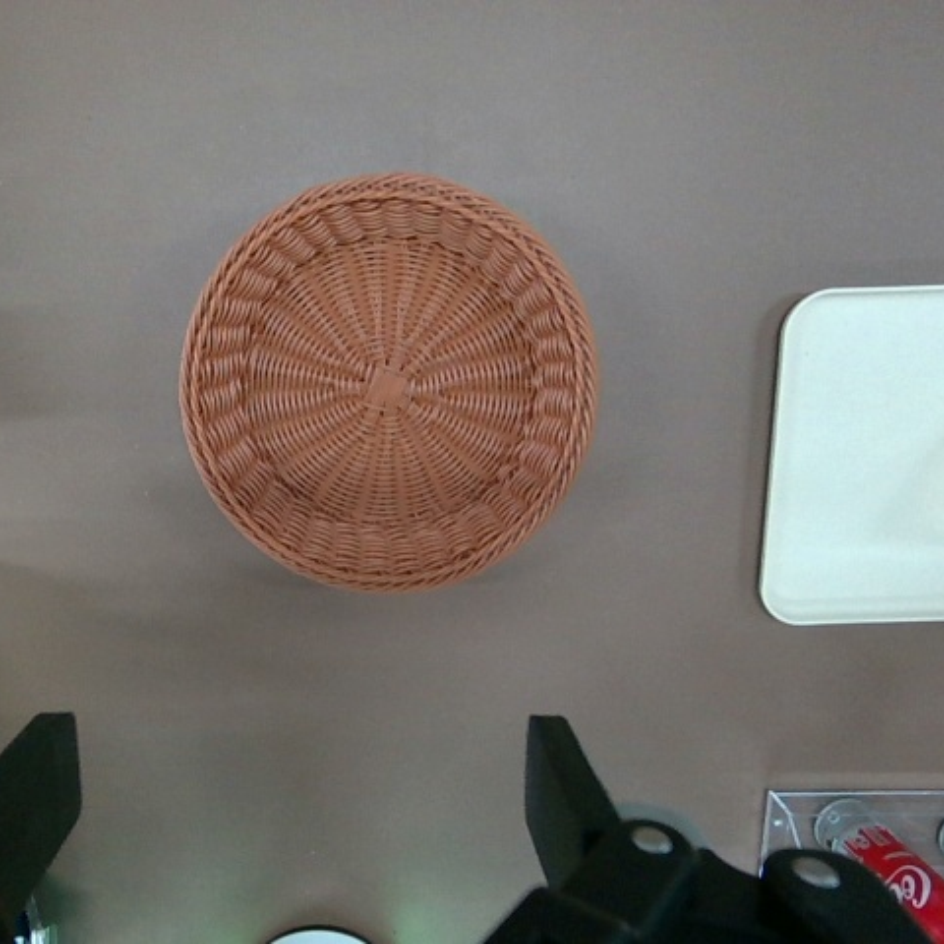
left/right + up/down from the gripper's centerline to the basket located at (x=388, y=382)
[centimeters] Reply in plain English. Pointing the fingers straight at the basket located at (x=388, y=382) calls for a shift of 3.2 cm to the right and 5.8 cm up.
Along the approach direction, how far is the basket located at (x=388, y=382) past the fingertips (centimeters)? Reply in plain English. The forward distance from the fingertips along the gripper's axis to the basket located at (x=388, y=382) is 42.4 cm.
